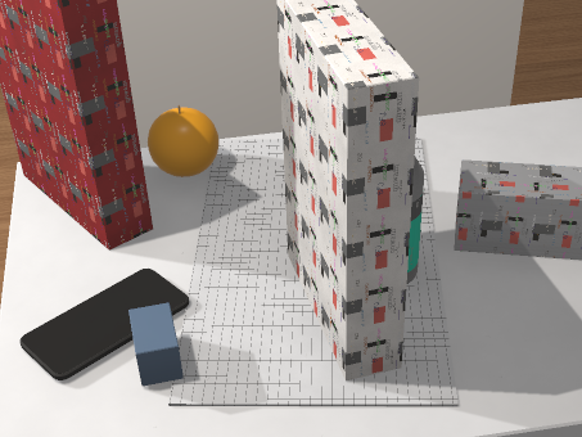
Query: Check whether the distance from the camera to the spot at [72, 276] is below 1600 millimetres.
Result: Yes.
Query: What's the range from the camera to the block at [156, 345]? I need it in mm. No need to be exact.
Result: 812
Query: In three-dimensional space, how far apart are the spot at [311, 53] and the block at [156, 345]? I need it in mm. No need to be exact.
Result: 286
